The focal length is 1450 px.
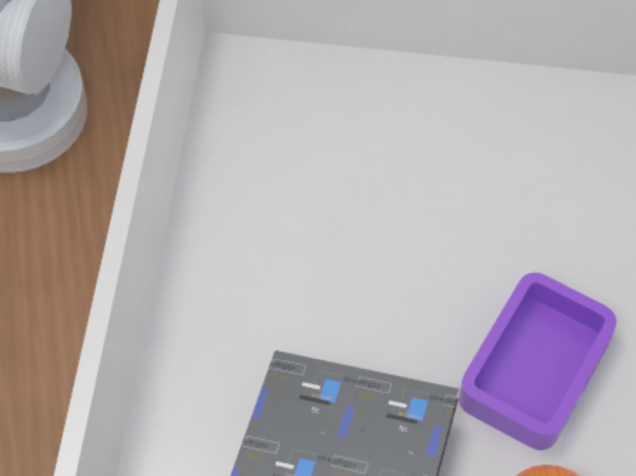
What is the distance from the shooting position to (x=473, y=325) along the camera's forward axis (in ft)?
3.159

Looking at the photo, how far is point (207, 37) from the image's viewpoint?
1080 millimetres

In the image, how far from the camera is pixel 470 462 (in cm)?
91.5

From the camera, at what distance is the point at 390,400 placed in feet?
2.919

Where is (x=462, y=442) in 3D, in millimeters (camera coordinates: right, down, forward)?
(92, 130, 922)

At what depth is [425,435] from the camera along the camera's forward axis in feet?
2.869

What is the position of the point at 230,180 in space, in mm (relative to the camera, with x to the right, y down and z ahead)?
(-61, -40, 1019)

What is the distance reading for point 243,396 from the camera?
938 mm

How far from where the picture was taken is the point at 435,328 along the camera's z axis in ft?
3.156

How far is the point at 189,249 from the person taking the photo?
39.03 inches

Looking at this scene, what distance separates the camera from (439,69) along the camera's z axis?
106.7 centimetres
